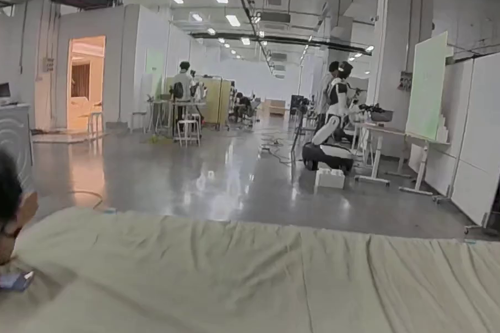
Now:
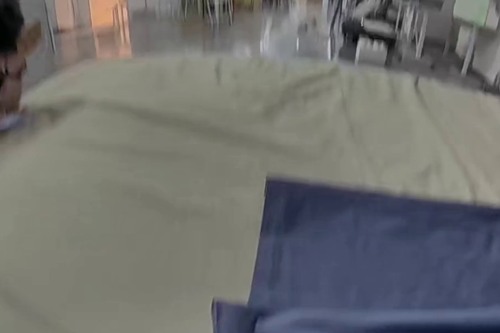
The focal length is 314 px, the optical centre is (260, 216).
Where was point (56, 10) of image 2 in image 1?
[35, 109]
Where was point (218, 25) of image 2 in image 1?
[186, 144]
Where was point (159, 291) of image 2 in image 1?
out of view
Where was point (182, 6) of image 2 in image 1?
[153, 122]
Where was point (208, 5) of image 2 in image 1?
[178, 123]
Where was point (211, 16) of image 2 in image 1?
[180, 134]
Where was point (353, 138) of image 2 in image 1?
out of view
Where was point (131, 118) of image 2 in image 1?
[124, 308]
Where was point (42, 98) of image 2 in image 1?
[34, 250]
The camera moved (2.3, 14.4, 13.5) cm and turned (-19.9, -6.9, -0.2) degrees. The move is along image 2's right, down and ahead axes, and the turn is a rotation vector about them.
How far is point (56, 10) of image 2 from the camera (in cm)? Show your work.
Match in image 1: (35, 109)
Lens distortion: too large to triangulate
Depth by eye ≈ 479.3 cm
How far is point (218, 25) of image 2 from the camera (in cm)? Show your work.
Match in image 1: (186, 144)
Lens distortion: too large to triangulate
Depth by eye ≈ 447.5 cm
